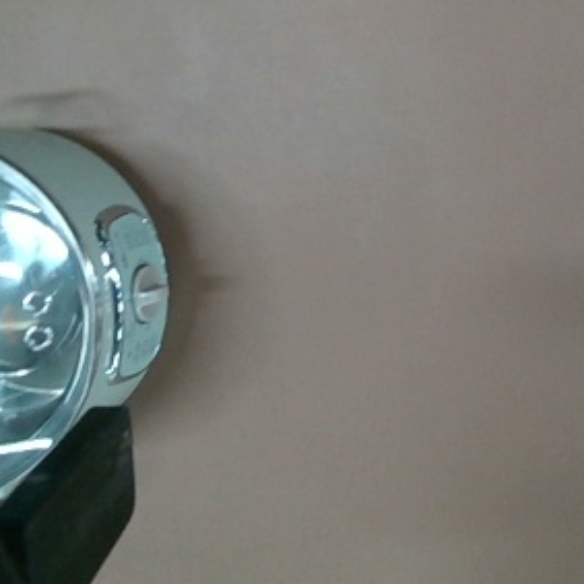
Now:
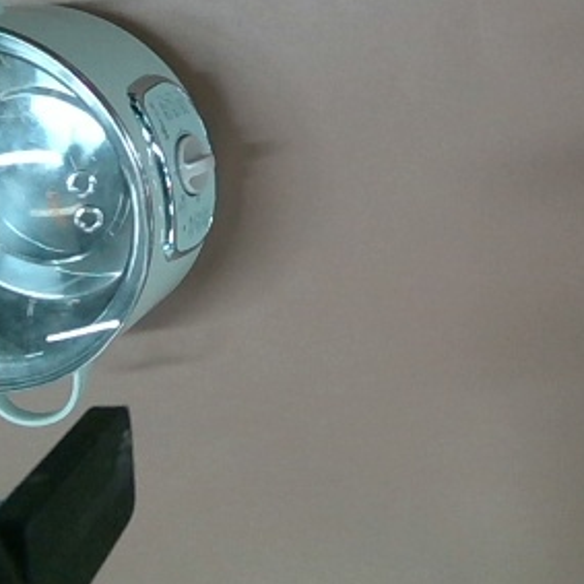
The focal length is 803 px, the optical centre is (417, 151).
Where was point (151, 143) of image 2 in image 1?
[110, 268]
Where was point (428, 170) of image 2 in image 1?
[371, 318]
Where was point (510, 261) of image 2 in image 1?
[443, 415]
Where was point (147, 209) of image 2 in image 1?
[96, 332]
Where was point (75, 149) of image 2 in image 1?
[37, 266]
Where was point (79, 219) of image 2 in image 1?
[29, 337]
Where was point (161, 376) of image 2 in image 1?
hidden
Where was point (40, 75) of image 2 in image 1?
[14, 194]
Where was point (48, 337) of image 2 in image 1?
out of view
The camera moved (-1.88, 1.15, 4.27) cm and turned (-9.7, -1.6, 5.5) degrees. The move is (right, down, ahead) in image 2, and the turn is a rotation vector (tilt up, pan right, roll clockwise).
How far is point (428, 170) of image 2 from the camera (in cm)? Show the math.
In image 1: (371, 318)
Lens distortion: small
Corrected for the turn = (371, 318) rotated by (9.7, 1.6, -5.5) degrees = (404, 182)
Disparity in x = 404 − 428 = -24 px
Pixels from centre = 404 − 417 = -13 px
Depth = (focal length × move right − pixels from centre × move ahead) ÷ disparity = (803 × (-1.88) − (-13) × 4.27) ÷ (-24) = (-1509.64 − (-55.51)) ÷ (-24) = -1454.13 ÷ (-24) = 60.6 cm
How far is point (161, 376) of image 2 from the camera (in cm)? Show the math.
In image 1: hidden, so can't triangulate
Depth by eye ≈ 65.9 cm
